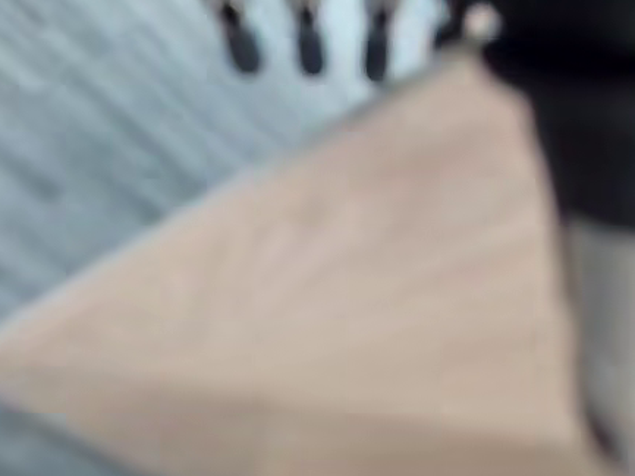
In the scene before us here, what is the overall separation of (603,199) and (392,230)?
103 millimetres

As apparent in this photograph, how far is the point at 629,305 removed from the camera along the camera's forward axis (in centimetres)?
8.0

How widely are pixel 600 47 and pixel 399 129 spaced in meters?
0.090

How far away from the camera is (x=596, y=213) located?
7.0cm

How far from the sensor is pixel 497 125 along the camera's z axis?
0.430ft

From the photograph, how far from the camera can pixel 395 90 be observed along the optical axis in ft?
0.440

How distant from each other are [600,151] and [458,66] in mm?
71

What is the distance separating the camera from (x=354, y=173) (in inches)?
6.12

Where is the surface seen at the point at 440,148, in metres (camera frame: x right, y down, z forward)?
(0.039, -0.028, 0.141)

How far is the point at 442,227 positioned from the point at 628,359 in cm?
7.8

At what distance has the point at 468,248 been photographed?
0.162m

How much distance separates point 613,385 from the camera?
0.317 ft

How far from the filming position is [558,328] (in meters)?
0.178

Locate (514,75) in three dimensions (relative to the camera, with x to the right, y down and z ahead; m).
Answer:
(0.027, -0.022, 0.061)

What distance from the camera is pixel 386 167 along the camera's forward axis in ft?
0.495

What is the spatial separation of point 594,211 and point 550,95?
0.073ft

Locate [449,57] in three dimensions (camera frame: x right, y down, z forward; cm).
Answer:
(3.6, -4.9, 12.1)
